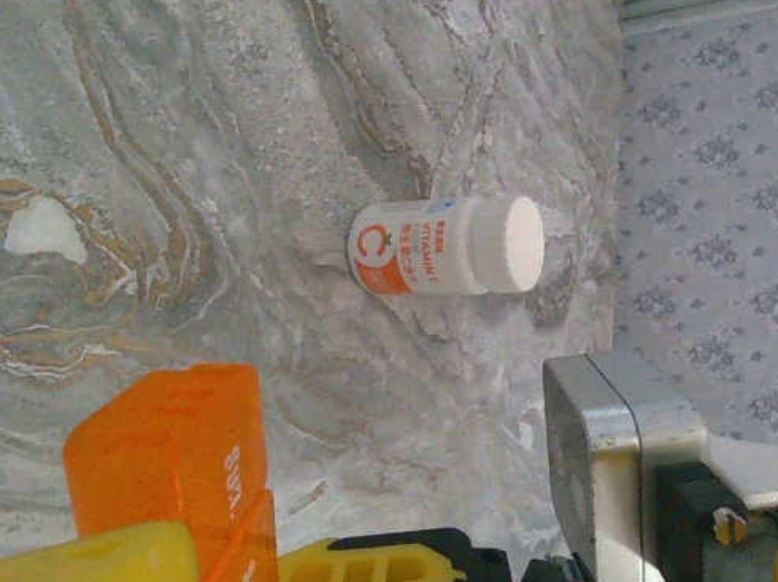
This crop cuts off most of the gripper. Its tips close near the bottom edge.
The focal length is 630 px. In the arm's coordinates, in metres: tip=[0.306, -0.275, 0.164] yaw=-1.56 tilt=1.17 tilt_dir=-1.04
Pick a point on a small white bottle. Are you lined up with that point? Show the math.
Small white bottle: at (442, 246)
Spot straight below the gripper: (234, 514)
Error right in the image ≈ 0.144 m
Error up in the image ≈ 0.073 m
Image right, in the arm's axes = (cos(yaw), sin(yaw)) = (cos(-1.56), sin(-1.56)) = (0.011, -1.000)
Image up, in the arm's axes = (-sin(yaw), cos(yaw)) = (1.000, 0.011)
Move = error right × image right + error up × image up = 0.144 × (0.011, -1.000) + 0.073 × (1.000, 0.011) = (0.075, -0.143) m
Target = tip + move = (0.306, -0.275) + (0.075, -0.143) = (0.381, -0.418) m
Length of the move = √(0.075² + (-0.143)²) = 0.161 m
Lined up (within 0.02 m)? 0.161 ≥ 0.02, so no
